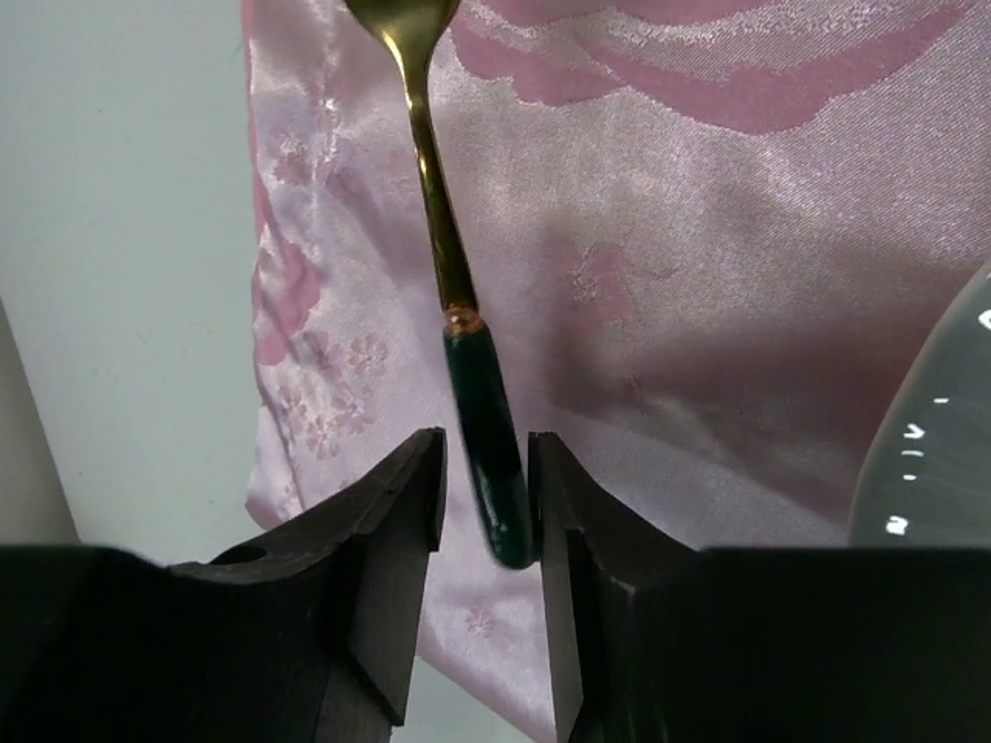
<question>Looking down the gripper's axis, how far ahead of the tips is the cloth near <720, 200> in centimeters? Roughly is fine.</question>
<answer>2 cm</answer>
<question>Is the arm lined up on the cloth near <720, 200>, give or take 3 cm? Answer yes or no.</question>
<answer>no</answer>
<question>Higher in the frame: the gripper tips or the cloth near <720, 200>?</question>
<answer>the cloth near <720, 200></answer>
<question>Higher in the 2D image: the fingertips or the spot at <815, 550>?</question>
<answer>the fingertips</answer>
